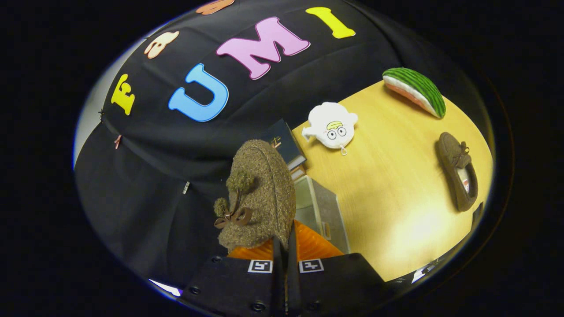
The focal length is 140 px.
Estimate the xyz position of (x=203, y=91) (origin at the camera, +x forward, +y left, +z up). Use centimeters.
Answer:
(55.0, 41.8, 41.8)

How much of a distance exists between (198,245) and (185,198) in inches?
15.79

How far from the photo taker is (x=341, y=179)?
0.419m

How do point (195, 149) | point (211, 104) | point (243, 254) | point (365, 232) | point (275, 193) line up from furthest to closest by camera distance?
point (195, 149) > point (211, 104) > point (365, 232) > point (275, 193) > point (243, 254)

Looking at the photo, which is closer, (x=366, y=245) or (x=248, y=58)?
(x=366, y=245)

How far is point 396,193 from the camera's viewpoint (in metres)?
0.283

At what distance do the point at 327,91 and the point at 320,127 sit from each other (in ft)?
1.247

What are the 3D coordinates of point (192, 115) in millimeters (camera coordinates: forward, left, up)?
(635, 519, 312)

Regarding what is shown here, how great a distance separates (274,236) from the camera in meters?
0.098

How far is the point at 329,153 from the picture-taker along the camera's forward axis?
50.5cm

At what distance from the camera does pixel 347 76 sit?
0.582 metres

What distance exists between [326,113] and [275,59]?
1.331 feet

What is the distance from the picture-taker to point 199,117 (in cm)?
66.0

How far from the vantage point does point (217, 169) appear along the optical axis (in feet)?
3.213

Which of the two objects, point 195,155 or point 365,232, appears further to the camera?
point 195,155

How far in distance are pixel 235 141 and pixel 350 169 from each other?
0.681 meters

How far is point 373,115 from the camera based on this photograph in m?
0.454

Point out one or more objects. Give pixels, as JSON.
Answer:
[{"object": "wooden table", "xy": [409, 229]}]
